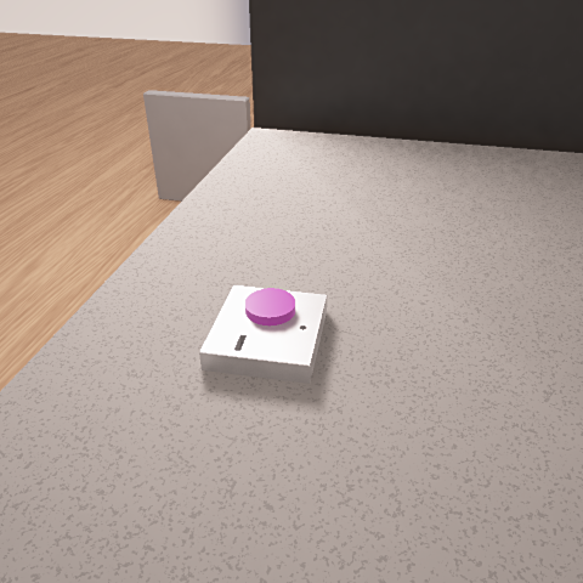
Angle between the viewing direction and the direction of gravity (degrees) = 56
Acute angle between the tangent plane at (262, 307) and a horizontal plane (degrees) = 0
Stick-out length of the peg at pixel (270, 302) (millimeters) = 7
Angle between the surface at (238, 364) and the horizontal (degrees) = 90
